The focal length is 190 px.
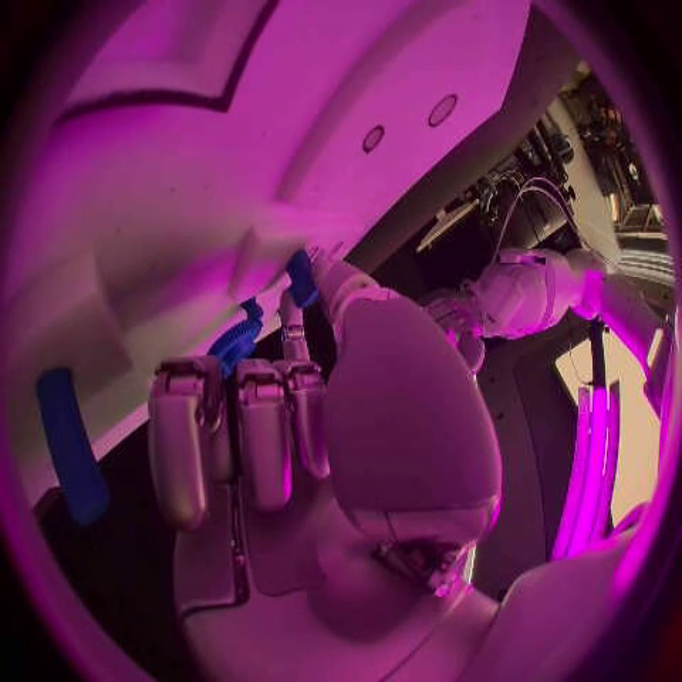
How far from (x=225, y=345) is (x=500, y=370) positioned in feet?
9.60

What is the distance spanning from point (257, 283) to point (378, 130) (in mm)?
100

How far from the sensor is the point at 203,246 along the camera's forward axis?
0.213ft

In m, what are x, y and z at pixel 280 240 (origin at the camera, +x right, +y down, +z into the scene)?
(-0.030, -0.044, 0.096)

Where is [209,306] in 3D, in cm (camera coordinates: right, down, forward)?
(-8.0, -1.7, 10.5)

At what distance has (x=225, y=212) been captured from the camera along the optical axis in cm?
6.0

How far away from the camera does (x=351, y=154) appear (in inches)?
2.74

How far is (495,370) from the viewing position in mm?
2029

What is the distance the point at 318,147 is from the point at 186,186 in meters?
0.05

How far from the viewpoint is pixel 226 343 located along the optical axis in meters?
0.16

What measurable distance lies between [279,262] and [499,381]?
281.3 centimetres

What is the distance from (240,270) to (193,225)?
43 millimetres

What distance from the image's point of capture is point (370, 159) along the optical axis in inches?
3.22

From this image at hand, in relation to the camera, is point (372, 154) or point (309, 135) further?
point (372, 154)

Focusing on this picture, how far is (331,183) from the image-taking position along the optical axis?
82 mm

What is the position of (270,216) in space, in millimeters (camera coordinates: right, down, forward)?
(-32, -48, 83)

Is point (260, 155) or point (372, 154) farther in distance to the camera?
point (372, 154)

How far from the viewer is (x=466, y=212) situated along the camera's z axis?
1030 mm

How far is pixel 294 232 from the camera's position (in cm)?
10.2

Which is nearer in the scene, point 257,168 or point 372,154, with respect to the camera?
point 257,168

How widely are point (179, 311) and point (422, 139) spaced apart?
0.17 meters
